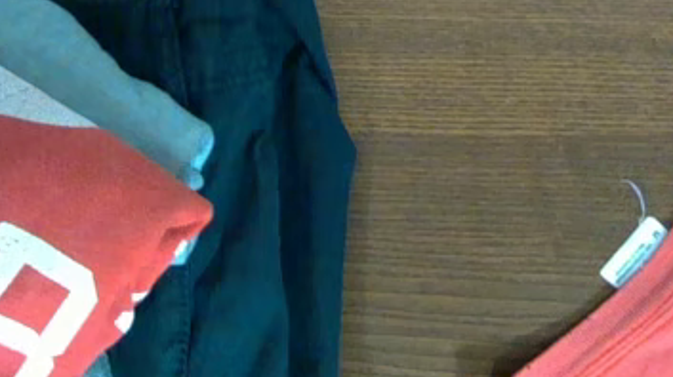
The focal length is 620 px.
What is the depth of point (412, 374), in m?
0.265
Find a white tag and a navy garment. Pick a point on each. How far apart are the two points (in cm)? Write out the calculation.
White tag: at (643, 242), depth ≈ 26.2 cm
Navy garment: at (224, 358), depth ≈ 23.2 cm
Difference in the image plane ≈ 17.4 cm
Depth difference = 26.2 − 23.2 = 3.0 cm
Total distance = √(difference in the image plane² + depth difference²) = √(17.4² + 3.0²) = 17.7 cm
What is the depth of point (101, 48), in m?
0.219
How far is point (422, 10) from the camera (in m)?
0.279
